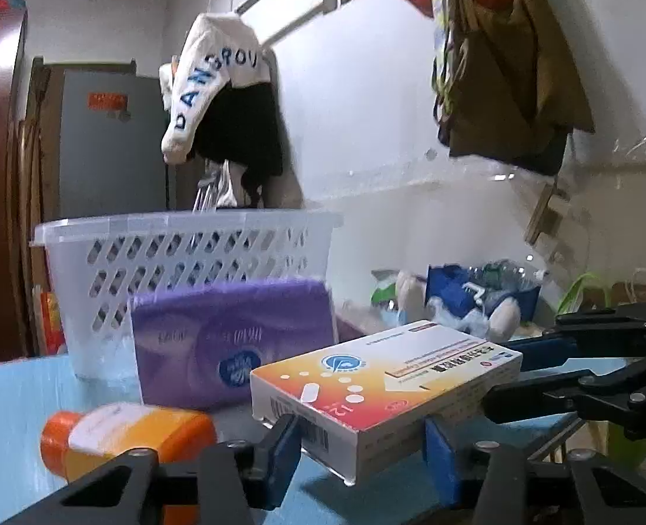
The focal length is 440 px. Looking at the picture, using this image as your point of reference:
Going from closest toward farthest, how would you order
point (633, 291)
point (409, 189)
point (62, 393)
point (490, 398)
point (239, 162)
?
point (490, 398) → point (62, 393) → point (633, 291) → point (409, 189) → point (239, 162)

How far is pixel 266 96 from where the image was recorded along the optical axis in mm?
1662

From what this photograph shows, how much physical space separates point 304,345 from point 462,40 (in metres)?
0.701

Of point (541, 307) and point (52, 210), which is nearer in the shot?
point (541, 307)

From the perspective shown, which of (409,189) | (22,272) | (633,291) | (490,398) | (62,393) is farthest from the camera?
(22,272)

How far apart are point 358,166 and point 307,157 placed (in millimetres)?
276

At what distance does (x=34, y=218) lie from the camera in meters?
2.332

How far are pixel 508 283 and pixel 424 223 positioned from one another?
0.338 metres

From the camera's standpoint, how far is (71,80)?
236.4 cm

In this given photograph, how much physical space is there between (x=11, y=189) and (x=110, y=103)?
861 millimetres

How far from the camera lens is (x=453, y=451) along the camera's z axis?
111 mm

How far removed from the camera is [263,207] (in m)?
1.749

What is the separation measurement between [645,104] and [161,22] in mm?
3343

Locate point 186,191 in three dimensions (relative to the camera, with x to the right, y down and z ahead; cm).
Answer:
(-90.5, -48.2, 279.4)

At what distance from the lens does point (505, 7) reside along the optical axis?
2.450 ft

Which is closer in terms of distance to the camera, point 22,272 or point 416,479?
point 416,479

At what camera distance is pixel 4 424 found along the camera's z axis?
22.8 cm

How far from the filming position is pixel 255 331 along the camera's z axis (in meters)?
0.249

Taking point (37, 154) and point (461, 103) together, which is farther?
point (37, 154)

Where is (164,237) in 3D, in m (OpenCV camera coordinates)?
(-0.127, -0.022, 0.338)

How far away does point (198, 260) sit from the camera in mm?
356

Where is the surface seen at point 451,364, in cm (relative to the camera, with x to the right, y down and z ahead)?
(5.9, 4.6, 19.1)

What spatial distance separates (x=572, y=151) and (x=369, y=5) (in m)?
0.844
